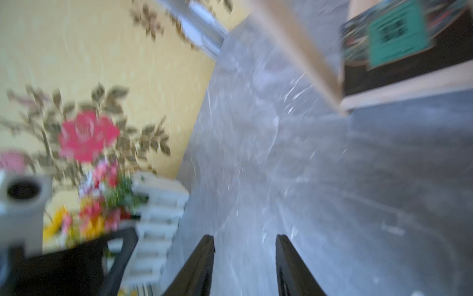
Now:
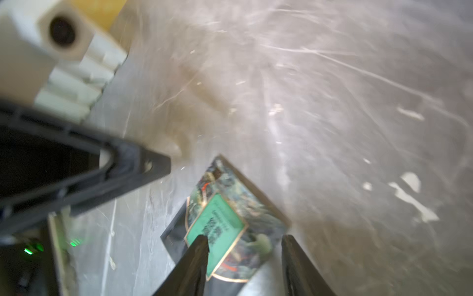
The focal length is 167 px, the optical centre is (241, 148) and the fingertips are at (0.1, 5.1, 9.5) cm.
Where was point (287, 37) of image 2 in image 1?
[285, 170]
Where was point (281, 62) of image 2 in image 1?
[286, 190]
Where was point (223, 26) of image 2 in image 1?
[243, 164]
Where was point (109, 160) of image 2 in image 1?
out of view
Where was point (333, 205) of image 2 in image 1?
out of view
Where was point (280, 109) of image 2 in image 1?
[296, 232]
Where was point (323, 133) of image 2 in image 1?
[332, 253]
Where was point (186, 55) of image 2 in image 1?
[225, 191]
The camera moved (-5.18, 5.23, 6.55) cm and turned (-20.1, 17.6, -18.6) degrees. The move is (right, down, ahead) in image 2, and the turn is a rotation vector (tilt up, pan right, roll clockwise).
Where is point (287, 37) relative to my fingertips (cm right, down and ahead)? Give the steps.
In image 1: (285, 170)
Lens distortion: small, but non-square pixels can throw off triangulation
Estimated depth ≈ 15.6 cm
Right of the camera ≈ 4.3 cm
Down from the camera ≈ -9.7 cm
Offset = (right, down, depth) − fingertips = (4.3, -9.7, 15.6) − (0.1, 5.1, 9.5) = (4.2, -14.8, 6.1) cm
Would the fingertips close on that exact spot? no
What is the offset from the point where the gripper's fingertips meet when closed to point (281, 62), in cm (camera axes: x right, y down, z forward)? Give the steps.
In image 1: (286, 190)
Lens distortion: small, but non-square pixels can throw off triangulation
Estimated depth ≈ 15.2 cm
Right of the camera ≈ 3.6 cm
Down from the camera ≈ -7.4 cm
Offset = (right, down, depth) − fingertips = (3.6, -7.4, 15.2) − (0.1, 5.1, 9.5) = (3.5, -12.5, 5.7) cm
Would the fingertips close on that exact spot? no
